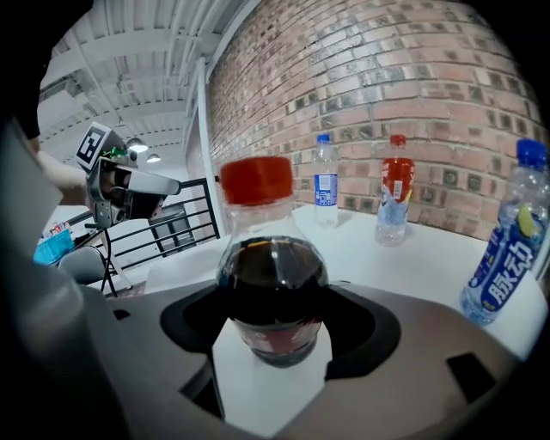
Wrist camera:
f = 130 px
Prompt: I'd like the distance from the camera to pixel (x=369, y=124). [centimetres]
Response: Depth: 30.4 centimetres.

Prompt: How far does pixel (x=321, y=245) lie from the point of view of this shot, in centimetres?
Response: About 27.6 centimetres from the camera.

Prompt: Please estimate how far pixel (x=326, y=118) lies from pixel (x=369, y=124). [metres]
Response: roughly 0.164 metres

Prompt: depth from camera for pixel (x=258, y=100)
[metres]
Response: 0.640 metres.

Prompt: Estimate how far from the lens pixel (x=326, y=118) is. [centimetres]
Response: Its depth is about 40.2 centimetres.

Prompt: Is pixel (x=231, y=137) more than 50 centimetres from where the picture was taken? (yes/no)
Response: yes

